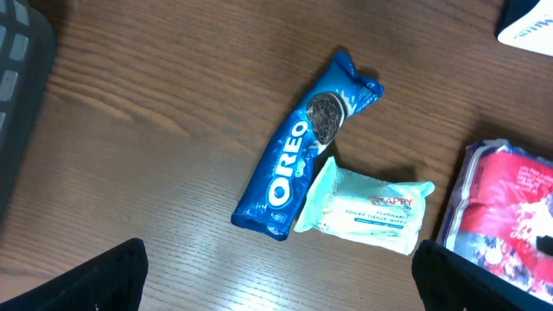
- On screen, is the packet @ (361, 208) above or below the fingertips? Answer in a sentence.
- The packet @ (361, 208) appears above the fingertips in the 2D image.
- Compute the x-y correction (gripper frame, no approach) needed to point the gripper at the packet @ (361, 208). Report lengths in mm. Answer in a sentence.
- Go 77 mm to the right and 86 mm down.
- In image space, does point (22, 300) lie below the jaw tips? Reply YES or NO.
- YES.
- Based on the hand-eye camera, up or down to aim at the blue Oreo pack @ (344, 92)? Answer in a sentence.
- Nudge it up.
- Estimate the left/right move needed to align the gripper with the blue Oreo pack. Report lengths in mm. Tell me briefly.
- 61 mm to the right.
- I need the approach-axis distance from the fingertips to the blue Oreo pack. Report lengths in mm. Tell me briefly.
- 191 mm or so.
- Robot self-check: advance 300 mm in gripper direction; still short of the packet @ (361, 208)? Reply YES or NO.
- NO
